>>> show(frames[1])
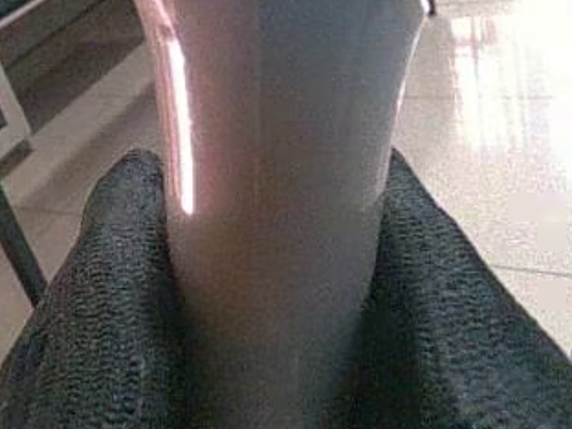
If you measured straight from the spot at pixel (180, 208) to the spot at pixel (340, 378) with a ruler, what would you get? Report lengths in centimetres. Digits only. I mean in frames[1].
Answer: 2.3
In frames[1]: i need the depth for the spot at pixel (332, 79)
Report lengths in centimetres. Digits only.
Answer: 5.9
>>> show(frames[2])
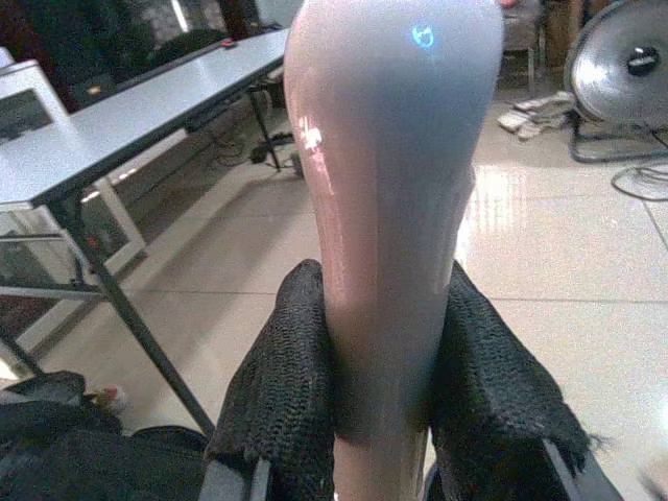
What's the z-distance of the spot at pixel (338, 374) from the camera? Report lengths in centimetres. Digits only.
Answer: 7.2
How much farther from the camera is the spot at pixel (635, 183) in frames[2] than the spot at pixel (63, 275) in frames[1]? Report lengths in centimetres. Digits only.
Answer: 131.7
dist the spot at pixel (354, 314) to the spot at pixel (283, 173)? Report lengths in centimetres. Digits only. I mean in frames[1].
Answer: 1.8
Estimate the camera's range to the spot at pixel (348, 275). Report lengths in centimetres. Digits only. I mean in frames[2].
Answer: 6.2
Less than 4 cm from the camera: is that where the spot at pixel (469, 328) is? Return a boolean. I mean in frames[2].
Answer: false
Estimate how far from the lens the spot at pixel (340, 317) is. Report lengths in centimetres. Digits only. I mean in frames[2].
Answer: 6.6
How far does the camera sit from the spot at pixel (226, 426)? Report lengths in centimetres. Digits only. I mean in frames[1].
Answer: 7.7
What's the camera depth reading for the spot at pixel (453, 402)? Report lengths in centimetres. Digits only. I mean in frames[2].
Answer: 6.4
